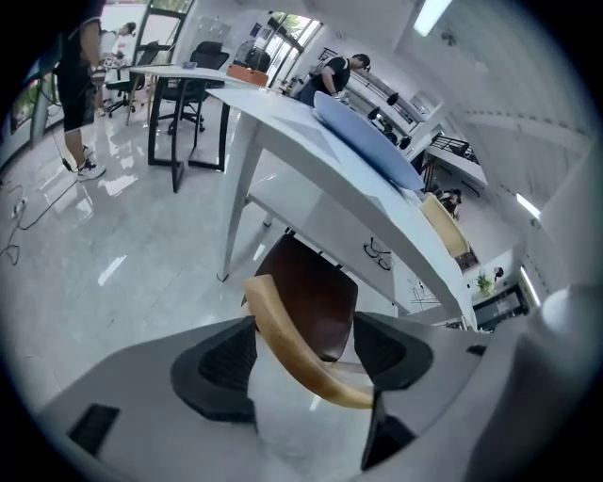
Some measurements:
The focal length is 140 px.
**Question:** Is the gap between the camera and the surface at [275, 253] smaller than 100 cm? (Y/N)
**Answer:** Y

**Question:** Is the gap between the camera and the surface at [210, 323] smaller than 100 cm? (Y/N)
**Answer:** Y

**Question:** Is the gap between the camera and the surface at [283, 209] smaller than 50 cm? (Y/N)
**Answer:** Y

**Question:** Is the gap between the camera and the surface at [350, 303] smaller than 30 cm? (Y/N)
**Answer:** N

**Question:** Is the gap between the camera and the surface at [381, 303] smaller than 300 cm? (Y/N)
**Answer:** Y

